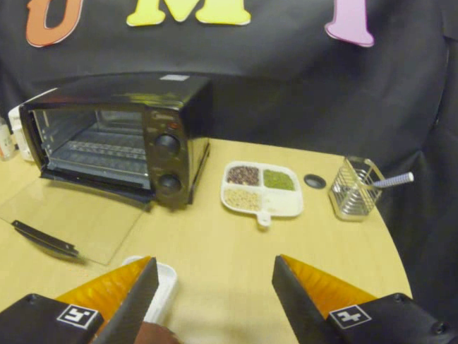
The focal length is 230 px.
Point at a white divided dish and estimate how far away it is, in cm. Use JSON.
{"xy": [276, 203], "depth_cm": 40.8}
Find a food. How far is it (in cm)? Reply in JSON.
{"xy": [242, 199], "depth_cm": 40.9}
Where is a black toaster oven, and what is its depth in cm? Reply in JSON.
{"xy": [116, 127], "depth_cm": 55.5}
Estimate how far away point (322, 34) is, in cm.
47.5
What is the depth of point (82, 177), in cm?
39.4
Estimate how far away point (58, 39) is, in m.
0.49
